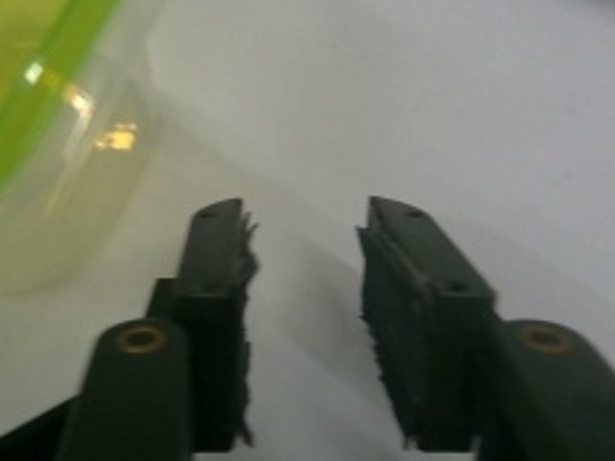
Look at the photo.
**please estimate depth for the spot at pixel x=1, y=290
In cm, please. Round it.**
Roughly 13cm

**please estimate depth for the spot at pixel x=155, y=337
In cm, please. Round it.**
Roughly 7cm

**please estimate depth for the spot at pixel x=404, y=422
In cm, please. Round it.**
Roughly 8cm

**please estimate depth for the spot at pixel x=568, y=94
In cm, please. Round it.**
Roughly 14cm

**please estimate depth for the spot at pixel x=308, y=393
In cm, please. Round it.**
Roughly 12cm

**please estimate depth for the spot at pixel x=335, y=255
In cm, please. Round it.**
Roughly 13cm

